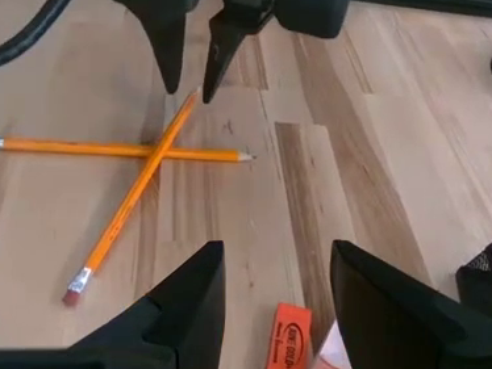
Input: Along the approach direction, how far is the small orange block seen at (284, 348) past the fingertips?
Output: Around 3.3 in.
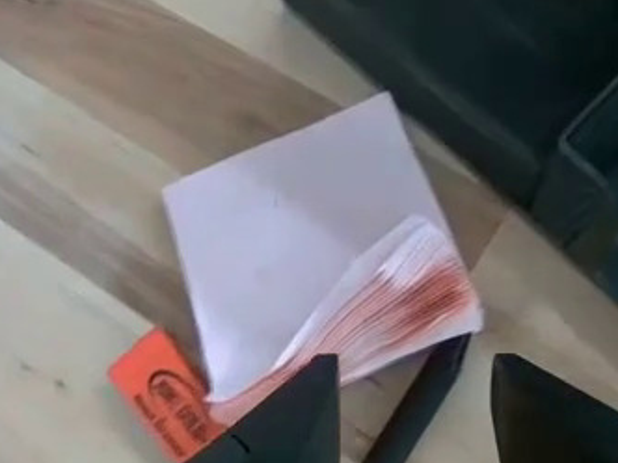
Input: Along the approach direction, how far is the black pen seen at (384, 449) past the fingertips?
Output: Around 1.5 in.
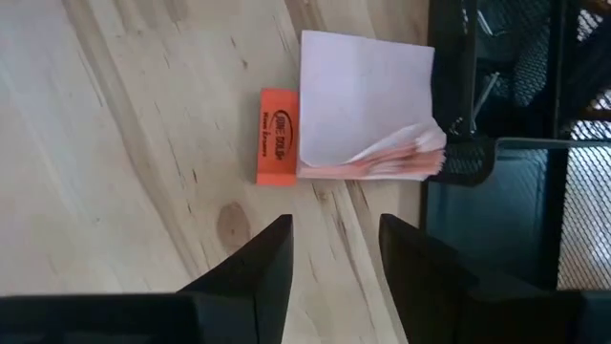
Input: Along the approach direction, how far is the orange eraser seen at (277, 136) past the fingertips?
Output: Around 2.1 in.
